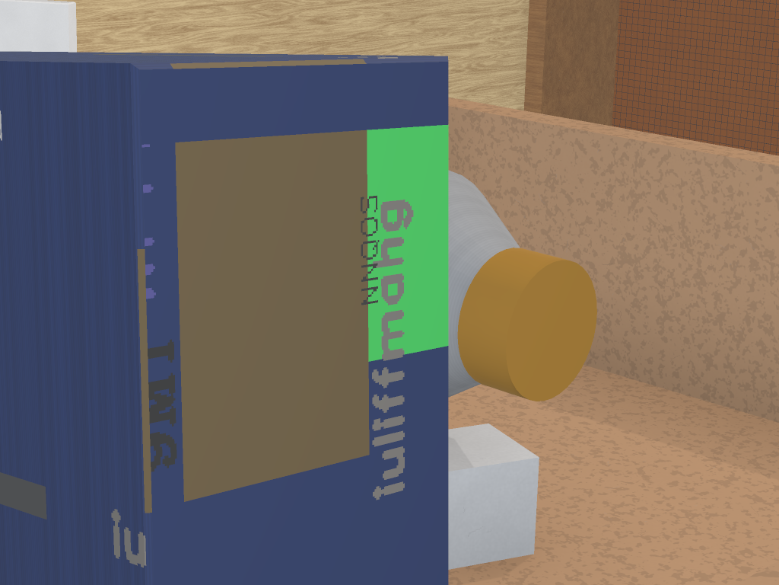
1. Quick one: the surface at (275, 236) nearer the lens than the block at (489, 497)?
yes
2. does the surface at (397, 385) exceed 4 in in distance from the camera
yes
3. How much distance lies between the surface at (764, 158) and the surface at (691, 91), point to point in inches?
140.2 in
